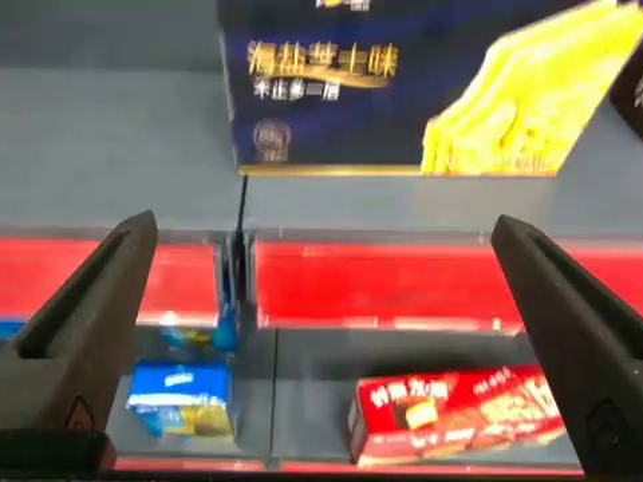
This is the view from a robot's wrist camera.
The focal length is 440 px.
[request] What's the range from the camera to the spot at pixel (97, 205) (inches)?
[reply] Looking through the camera, the spot at pixel (97, 205) is about 8.1 in away.
[request] Depth estimate for the spot at pixel (385, 342), please. Give it in inches.
[reply] The z-distance from the camera to the spot at pixel (385, 342) is 23.9 in.
[request] From this vantage point, how far off is the spot at pixel (348, 340) (inches)?
[reply] The spot at pixel (348, 340) appears at a camera distance of 23.9 in.
[request] which is nearer, the spot at pixel (381, 287) or the spot at pixel (307, 438)
[reply] Comparing the spot at pixel (381, 287) with the spot at pixel (307, 438), the nearer to the camera is the spot at pixel (381, 287).
[request] closer to camera: the spot at pixel (98, 276) or the spot at pixel (385, 426)?
[reply] Checking the spot at pixel (98, 276) against the spot at pixel (385, 426), the one with less depth is the spot at pixel (98, 276).
[request] Let me check the distance from the spot at pixel (381, 287) to the spot at pixel (307, 438). Give it in inches.
[reply] A straight line from the spot at pixel (381, 287) to the spot at pixel (307, 438) would be 15.6 in long.
[request] What's the straight distance from the spot at pixel (98, 276) over to the spot at pixel (97, 205) (inches)?
[reply] The estimated distance from the spot at pixel (97, 205) to the spot at pixel (98, 276) is 5.1 in.
